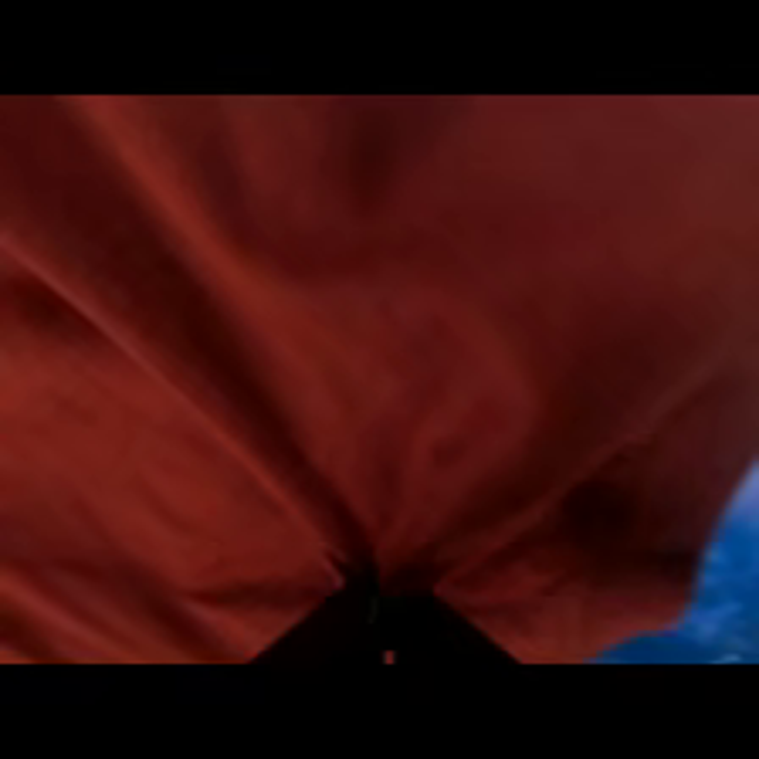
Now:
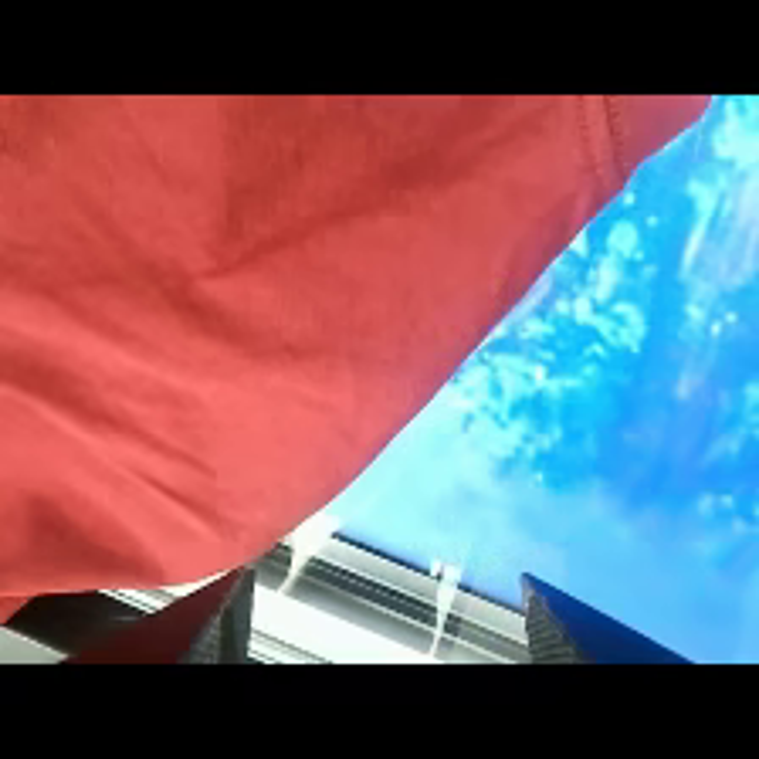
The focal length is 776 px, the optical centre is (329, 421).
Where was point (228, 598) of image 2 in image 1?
on the gripper
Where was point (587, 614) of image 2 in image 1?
on the gripper
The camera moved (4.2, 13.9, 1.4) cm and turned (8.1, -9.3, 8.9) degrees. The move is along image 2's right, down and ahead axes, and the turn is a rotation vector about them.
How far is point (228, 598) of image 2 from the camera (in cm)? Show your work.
Match in image 1: it moves with the camera, so can't triangulate
Depth ~ 14.5 cm
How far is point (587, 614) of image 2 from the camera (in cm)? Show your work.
Match in image 1: it moves with the camera, so can't triangulate
Depth ~ 13.7 cm
